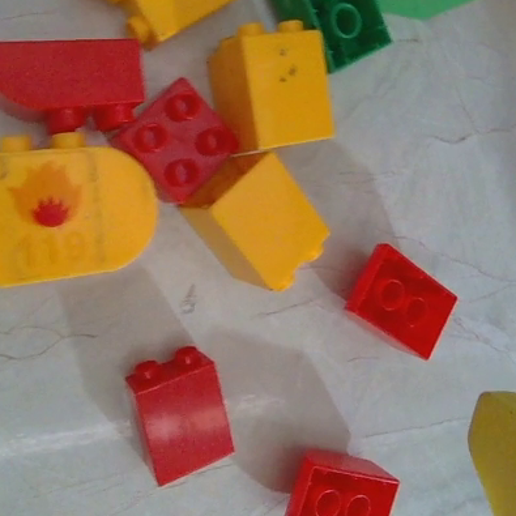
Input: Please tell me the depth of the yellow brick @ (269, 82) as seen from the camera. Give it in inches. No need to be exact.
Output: 7
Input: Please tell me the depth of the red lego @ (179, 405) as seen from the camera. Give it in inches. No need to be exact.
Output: 7
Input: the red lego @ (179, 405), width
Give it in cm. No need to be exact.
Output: 3
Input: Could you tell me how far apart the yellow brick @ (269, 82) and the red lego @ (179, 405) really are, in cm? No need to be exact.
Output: 12
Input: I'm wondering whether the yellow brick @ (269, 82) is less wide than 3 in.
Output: Yep.
